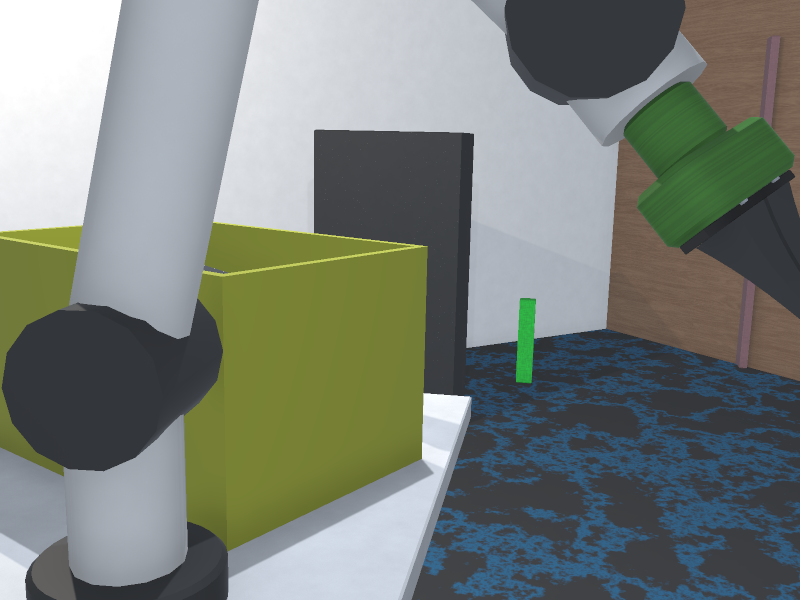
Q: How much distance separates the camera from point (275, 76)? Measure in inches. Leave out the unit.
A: 134.1
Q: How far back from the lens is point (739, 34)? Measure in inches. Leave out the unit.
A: 150.3
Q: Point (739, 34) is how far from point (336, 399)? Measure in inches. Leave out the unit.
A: 144.9
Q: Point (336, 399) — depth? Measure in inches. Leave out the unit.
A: 29.6
